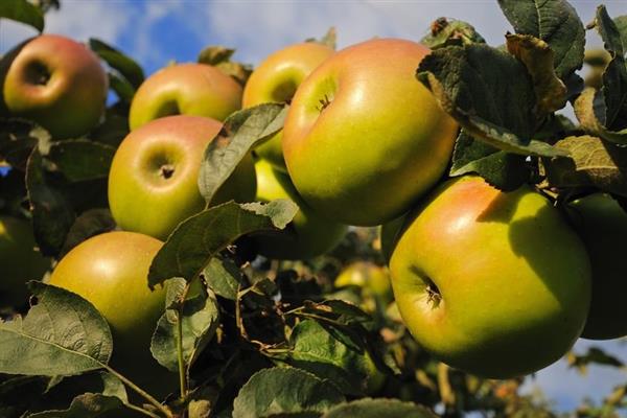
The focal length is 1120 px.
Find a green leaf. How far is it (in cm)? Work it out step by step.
Location: (214, 236)
Opposite edges: (148, 273), (289, 201)
Apparent size = sqrt((289 - 148)^2 + (273 - 201)^2) = 158 px
Physical size: about 6.5 cm
Depth = focal length * physical size / apparent size = 1120 * 6.5 / 158 = 46.1 cm
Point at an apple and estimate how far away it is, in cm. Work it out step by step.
Location: (490, 279)
Opposite edges: (415, 212), (567, 348)
Apparent size = sqrt((567 - 415)^2 + (348 - 212)^2) = 204 px
Physical size: about 7.9 cm
Depth = focal length * physical size / apparent size = 1120 * 7.9 / 204 = 43.4 cm
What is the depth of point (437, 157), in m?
0.47
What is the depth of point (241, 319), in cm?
53.9
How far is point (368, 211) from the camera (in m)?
0.48
